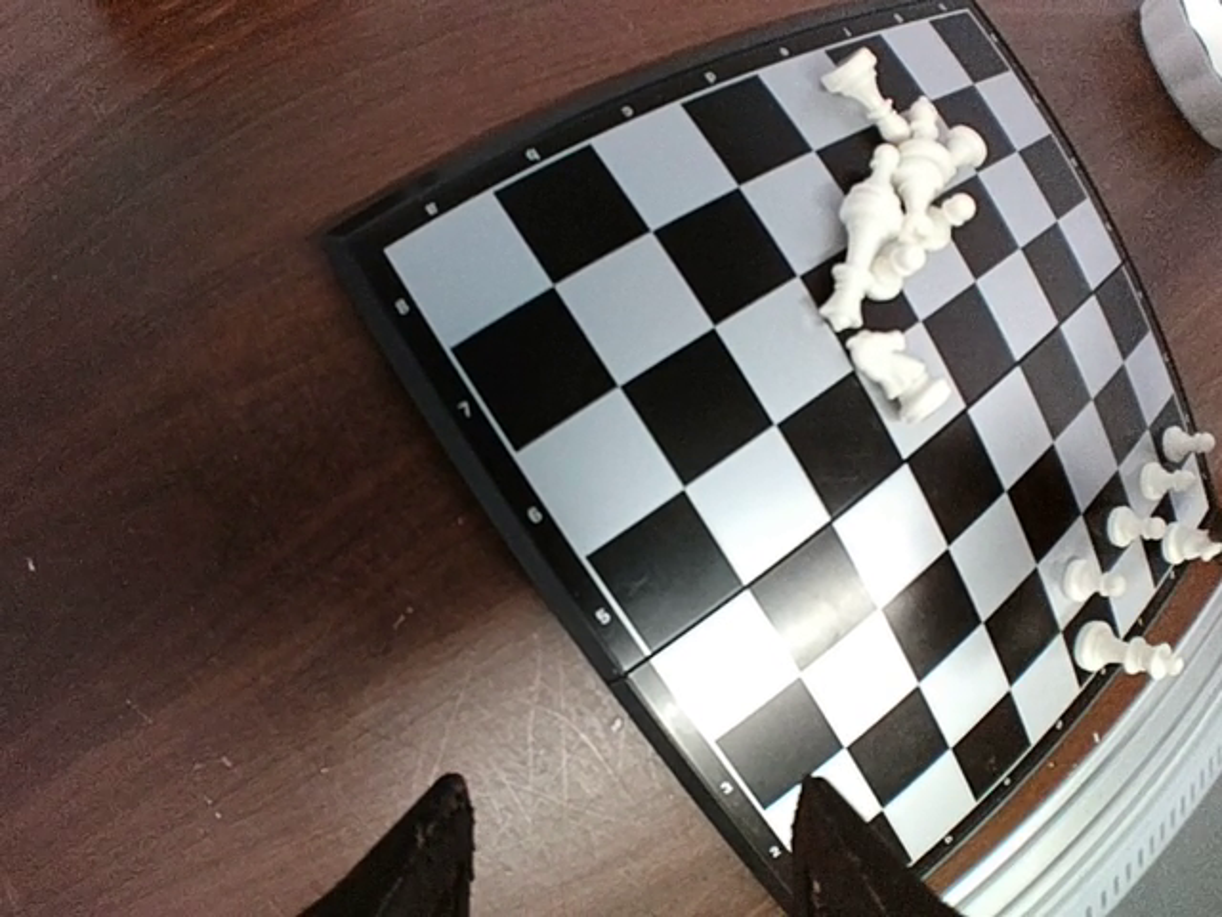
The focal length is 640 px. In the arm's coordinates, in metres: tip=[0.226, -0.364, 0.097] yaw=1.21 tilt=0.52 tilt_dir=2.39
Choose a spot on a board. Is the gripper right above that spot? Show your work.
Board: pixel (808, 581)
Spot straight below the gripper: (570, 677)
Gap right in the image: about 0.065 m
Gap up in the image: about 0.028 m
Image right, in the arm's axes = (cos(yaw), sin(yaw)) = (cos(1.21), sin(1.21)) = (0.353, 0.936)
Image up, in the arm's axes = (-sin(yaw), cos(yaw)) = (-0.936, 0.353)
Move = gap right * image right + gap up * image up = 0.065 * (0.353, 0.936) + 0.028 * (-0.936, 0.353) = (-0.003, 0.071) m
Target = tip + move = (0.226, -0.364) + (-0.003, 0.071) = (0.223, -0.293) m
Distance to move = sqrt((-0.003)^2 + 0.071^2) = 0.071 m
Lined up (within 0.02 m)? 0.071 >= 0.02, so no
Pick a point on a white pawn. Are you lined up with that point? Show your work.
White pawn: pixel (1127, 526)
Spot straight below the gripper: (570, 677)
Gap right in the image: about 0.210 m
Gap up in the image: about 0.040 m
Image right, in the arm's axes = (cos(yaw), sin(yaw)) = (cos(1.21), sin(1.21)) = (0.353, 0.936)
Image up, in the arm's axes = (-sin(yaw), cos(yaw)) = (-0.936, 0.353)
Move = gap right * image right + gap up * image up = 0.210 * (0.353, 0.936) + 0.040 * (-0.936, 0.353) = (0.037, 0.211) m
Target = tip + move = (0.226, -0.364) + (0.037, 0.211) = (0.263, -0.153) m
Distance to move = sqrt(0.037^2 + 0.211^2) = 0.214 m
Lined up (within 0.02 m)? 0.214 >= 0.02, so no
